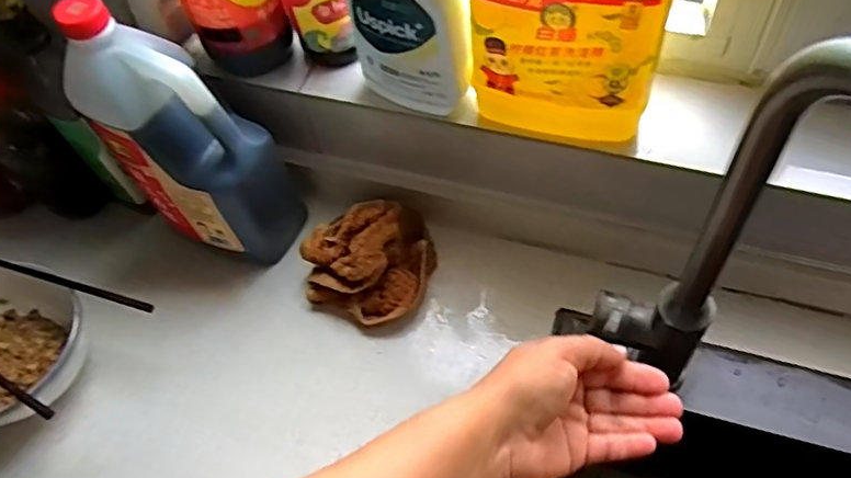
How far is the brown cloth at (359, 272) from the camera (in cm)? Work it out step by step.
Edge pixels: (300, 253), (435, 253)
Physical size: about 13.1 cm
Size in the image = 435 - 300 = 135 px
Focal length: about 650 px
Distance from the camera = focal length * physical size / size in the image = 650 * 13.1 / 135 = 63.1 cm
